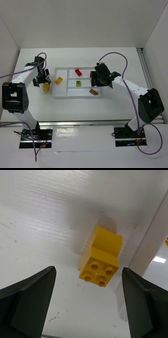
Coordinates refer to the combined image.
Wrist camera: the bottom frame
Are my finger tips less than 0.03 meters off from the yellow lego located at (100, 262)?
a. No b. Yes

b

